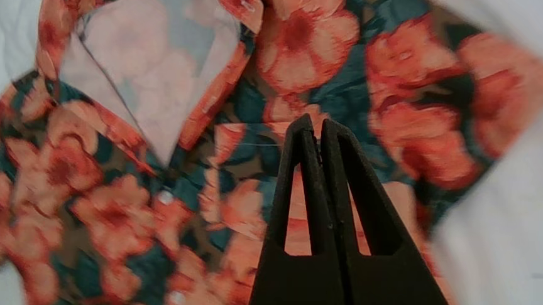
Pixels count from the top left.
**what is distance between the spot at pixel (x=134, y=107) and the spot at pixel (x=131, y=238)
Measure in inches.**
Approximately 5.5 inches

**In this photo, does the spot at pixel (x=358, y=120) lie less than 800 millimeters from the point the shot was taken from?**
Yes

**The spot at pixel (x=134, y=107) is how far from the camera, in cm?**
Approximately 43.1 centimeters

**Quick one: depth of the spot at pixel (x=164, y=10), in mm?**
Approximately 422 millimeters

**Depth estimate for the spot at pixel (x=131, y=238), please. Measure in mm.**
Approximately 429 millimeters

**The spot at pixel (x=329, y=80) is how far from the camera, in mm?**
Approximately 328 millimeters

